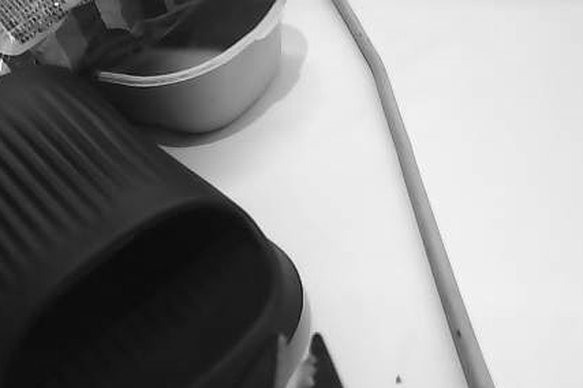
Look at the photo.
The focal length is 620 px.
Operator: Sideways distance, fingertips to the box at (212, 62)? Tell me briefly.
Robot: For the box at (212, 62): 5.7 cm to the left.
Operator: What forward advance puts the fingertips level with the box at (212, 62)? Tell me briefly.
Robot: Approx. 18.8 cm.
